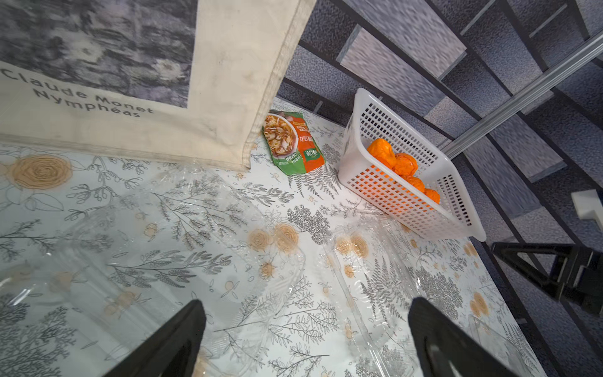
### Find which of the basket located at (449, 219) and the green packet is closer to the robot's fingertips.
The green packet

